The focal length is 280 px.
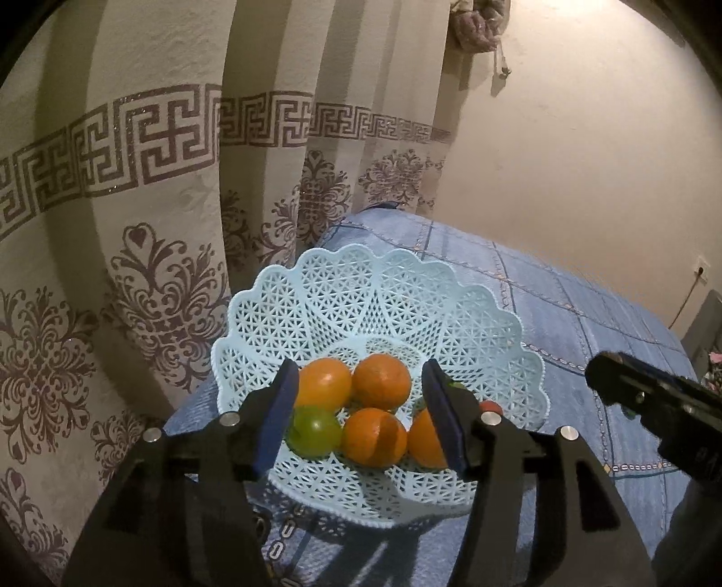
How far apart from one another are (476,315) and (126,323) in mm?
275

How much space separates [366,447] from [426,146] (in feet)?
2.226

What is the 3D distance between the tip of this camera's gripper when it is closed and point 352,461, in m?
0.064

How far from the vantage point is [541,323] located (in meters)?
0.287

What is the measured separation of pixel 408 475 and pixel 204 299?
170mm

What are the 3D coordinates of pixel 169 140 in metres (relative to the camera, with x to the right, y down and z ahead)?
(-0.094, -0.077, 0.098)

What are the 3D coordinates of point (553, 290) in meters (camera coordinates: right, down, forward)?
(0.313, -0.010, 0.367)

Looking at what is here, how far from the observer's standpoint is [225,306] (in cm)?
19.2

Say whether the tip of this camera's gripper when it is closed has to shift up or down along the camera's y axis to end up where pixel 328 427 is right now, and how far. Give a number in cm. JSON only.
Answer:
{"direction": "down", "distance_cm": 3.3}

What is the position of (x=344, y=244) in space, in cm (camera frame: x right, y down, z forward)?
(-1.8, -6.6, 34.4)

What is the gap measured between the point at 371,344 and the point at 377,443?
0.339 feet

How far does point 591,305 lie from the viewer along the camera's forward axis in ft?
1.163

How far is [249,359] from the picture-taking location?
163mm

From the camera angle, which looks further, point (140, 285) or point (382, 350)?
point (382, 350)

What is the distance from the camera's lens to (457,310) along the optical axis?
233mm

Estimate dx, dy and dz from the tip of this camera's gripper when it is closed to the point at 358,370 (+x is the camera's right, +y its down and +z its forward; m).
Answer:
(0.000, 0.012, 0.040)

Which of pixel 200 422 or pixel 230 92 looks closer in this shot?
pixel 200 422

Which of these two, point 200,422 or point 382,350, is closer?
point 200,422

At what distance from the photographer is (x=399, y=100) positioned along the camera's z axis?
18.49 inches

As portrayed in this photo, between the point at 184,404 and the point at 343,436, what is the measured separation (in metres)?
0.115

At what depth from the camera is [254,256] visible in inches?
10.10

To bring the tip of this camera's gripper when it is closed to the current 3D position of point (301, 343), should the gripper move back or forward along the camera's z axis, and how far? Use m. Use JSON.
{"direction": "forward", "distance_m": 0.081}

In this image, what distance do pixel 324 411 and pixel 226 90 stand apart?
0.876ft

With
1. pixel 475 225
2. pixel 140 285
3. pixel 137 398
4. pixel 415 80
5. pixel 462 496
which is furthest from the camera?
pixel 475 225

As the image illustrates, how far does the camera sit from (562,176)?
0.796 metres

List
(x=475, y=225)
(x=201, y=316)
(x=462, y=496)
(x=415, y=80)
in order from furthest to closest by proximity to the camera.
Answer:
1. (x=475, y=225)
2. (x=415, y=80)
3. (x=201, y=316)
4. (x=462, y=496)

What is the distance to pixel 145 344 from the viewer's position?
5.97 inches
